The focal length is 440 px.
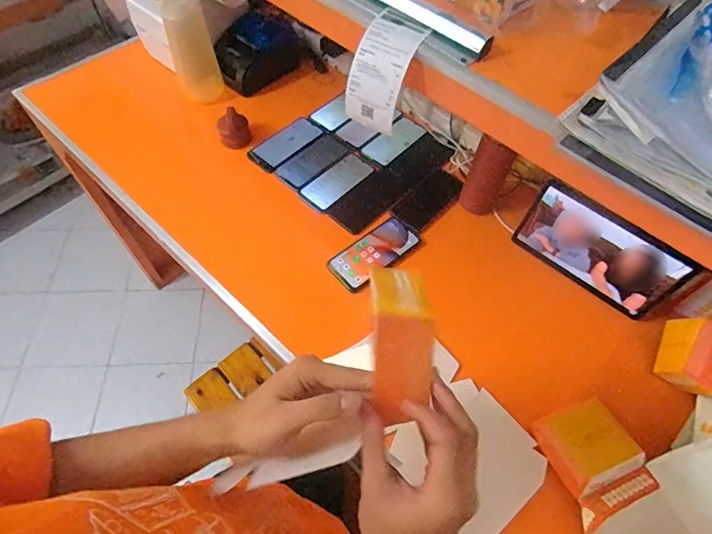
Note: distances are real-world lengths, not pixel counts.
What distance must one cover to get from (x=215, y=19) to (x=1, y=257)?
130.6 centimetres

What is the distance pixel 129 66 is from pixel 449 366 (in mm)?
1007

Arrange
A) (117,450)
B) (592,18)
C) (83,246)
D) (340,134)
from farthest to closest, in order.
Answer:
(83,246) > (340,134) > (592,18) > (117,450)

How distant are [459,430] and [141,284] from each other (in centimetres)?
154.8

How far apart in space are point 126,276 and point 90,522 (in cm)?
152.2

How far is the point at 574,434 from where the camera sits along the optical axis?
2.033ft

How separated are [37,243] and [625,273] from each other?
1.895 meters

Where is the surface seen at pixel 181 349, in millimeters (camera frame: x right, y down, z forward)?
(-603, 286, 1512)

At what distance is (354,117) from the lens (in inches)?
24.96

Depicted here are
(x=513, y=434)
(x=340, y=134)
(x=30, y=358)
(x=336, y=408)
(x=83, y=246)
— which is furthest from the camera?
(x=83, y=246)

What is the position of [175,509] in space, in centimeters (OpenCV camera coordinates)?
(-12.7, 17.2, 30.9)

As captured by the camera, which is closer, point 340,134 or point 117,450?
point 117,450

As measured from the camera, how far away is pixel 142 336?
1.521 meters

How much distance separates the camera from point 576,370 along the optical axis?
0.668m

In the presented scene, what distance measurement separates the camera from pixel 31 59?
1829 millimetres

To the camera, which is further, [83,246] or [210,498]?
[83,246]

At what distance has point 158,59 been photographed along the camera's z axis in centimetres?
96.3

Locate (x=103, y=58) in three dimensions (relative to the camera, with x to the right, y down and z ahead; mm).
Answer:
(-596, -492, 1031)

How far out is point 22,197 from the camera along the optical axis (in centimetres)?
160.7

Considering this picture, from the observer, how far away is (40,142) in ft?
5.238

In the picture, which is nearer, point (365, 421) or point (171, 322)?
point (365, 421)

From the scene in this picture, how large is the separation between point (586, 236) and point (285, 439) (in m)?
0.563

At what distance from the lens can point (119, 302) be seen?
1585mm
